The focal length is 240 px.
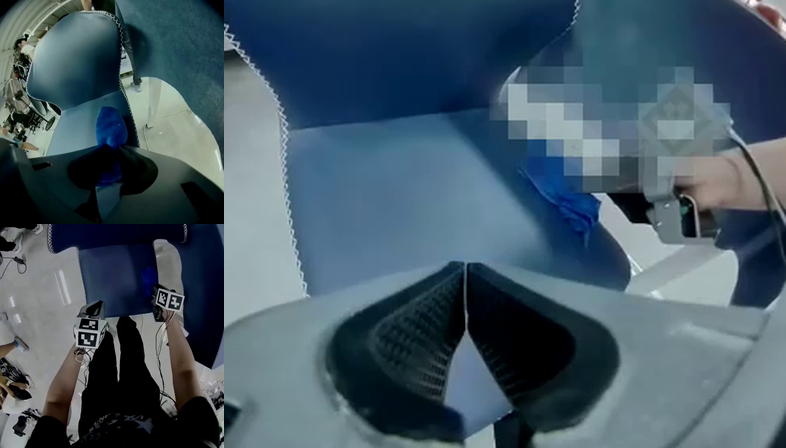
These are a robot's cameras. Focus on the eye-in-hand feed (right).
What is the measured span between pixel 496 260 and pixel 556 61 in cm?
40.2

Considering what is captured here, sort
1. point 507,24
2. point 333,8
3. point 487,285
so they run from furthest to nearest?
point 507,24, point 333,8, point 487,285

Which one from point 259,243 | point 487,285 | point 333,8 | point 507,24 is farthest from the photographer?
point 259,243

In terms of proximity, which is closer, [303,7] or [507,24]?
[303,7]

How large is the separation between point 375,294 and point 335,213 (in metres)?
0.19

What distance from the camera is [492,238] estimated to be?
0.941 ft

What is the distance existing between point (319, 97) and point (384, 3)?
136 mm

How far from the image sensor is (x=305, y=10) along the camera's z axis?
0.11m

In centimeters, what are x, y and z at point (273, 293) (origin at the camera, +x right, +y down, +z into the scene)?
(-56.2, 22.6, 46.4)

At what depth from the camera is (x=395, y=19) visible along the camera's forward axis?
0.17 meters

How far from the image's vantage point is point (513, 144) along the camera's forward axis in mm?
382

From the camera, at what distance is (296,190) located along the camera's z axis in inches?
8.04

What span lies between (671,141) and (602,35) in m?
0.28

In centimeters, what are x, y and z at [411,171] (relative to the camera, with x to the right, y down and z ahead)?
(-11.5, -6.2, 27.8)

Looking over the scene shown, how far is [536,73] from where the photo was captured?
1.458ft

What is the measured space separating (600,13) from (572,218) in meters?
0.35

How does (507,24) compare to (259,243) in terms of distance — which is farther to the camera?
(259,243)

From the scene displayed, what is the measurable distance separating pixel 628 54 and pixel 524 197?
0.30 meters

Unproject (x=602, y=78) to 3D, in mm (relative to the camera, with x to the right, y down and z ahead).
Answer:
(192, -255, 379)

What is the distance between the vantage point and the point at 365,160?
25.4 centimetres

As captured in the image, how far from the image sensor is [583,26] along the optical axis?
33.4 cm

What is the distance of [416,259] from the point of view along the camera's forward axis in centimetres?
24.1

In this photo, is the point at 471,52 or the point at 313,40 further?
the point at 471,52
